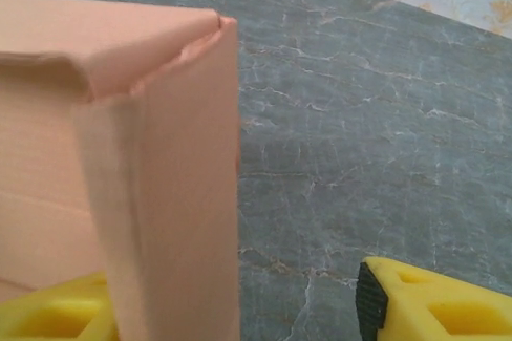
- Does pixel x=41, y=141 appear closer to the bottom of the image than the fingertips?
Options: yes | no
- no
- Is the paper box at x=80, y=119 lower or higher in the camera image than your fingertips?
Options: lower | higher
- higher
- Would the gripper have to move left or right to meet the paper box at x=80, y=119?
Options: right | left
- left
